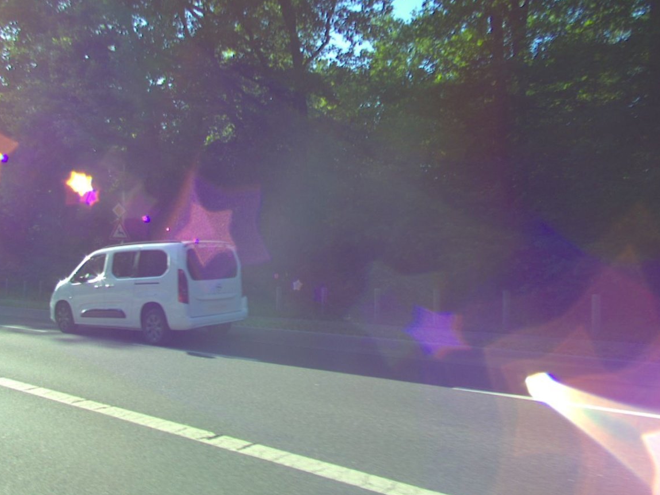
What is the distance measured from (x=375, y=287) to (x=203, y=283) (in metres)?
8.96

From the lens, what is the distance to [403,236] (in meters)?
17.8

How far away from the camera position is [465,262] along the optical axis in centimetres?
1573

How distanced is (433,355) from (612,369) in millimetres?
2249

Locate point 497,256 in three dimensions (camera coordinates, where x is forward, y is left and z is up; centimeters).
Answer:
(1562, -426, -25)

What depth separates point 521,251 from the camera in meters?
15.8

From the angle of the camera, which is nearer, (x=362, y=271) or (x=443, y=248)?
(x=443, y=248)

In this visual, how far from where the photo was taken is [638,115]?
1525cm

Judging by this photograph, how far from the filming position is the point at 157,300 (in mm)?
9642

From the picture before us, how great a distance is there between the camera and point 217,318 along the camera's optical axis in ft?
29.5

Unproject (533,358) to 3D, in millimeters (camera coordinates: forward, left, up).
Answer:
(8653, -2841, -1532)

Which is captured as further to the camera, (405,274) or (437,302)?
(405,274)

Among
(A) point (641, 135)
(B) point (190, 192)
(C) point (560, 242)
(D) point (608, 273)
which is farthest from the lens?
(B) point (190, 192)

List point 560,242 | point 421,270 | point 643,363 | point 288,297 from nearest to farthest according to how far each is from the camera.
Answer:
point 643,363
point 288,297
point 560,242
point 421,270

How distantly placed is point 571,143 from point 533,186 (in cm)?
469

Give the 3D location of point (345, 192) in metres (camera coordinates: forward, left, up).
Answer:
(27.08, -0.65, 2.47)

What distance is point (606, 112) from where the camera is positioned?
1475 cm

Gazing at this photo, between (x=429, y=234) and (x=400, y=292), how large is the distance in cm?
182

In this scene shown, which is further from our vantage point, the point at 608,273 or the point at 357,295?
the point at 357,295

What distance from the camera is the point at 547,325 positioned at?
14.6 meters

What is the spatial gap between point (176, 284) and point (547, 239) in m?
9.97

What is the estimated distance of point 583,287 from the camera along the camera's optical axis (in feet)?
48.5

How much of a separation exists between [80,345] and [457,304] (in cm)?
1042
